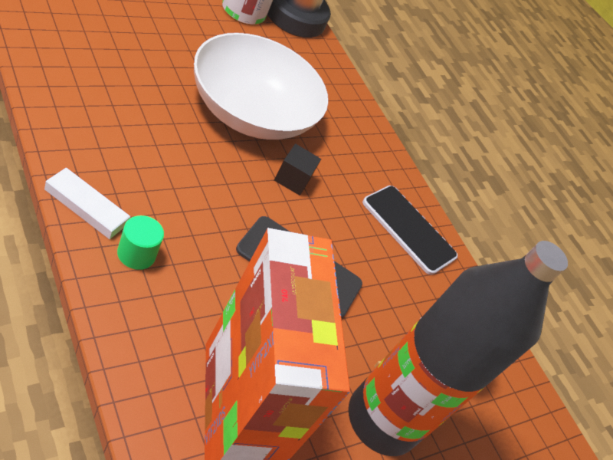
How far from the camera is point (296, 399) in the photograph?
1.883 feet

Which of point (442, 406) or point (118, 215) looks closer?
point (442, 406)

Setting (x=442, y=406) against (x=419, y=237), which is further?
(x=419, y=237)

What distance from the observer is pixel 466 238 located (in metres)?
2.434

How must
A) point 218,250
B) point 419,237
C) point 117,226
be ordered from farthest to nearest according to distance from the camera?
point 419,237, point 218,250, point 117,226

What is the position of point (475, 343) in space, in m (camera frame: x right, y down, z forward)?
(0.145, 0.097, 0.629)

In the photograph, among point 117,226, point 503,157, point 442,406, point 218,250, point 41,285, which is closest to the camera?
point 442,406

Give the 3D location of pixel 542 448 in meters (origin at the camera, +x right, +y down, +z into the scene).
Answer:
(0.280, 0.259, 0.872)

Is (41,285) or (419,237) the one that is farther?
(41,285)

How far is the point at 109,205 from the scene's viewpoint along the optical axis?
837 millimetres

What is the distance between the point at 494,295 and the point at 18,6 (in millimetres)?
770

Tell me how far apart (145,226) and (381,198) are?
36.5 cm

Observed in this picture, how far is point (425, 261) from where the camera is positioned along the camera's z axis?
38.76 inches

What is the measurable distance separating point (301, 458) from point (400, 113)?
2124mm

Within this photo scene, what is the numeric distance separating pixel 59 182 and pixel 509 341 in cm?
51.9

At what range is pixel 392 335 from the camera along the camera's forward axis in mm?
895

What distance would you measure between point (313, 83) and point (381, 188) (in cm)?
18.5

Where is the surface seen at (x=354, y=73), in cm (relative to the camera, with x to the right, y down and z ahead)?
(7.9, -25.8, 121.1)

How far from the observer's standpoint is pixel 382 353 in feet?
2.864

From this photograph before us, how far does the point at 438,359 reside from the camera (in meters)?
0.665

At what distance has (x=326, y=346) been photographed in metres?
0.589

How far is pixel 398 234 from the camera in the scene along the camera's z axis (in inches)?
39.25

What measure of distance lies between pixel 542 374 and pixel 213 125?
0.546 meters
